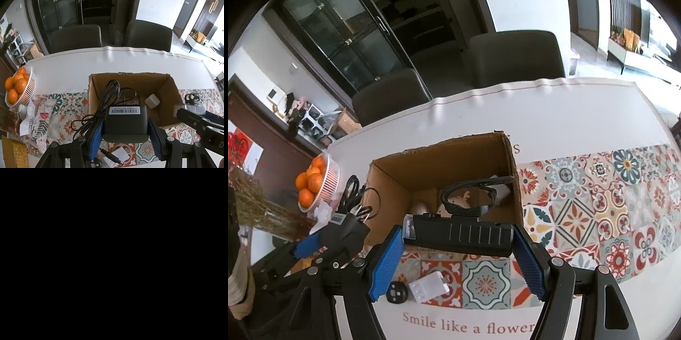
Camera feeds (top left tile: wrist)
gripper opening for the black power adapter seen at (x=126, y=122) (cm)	4.9
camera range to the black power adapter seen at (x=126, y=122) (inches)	4.1
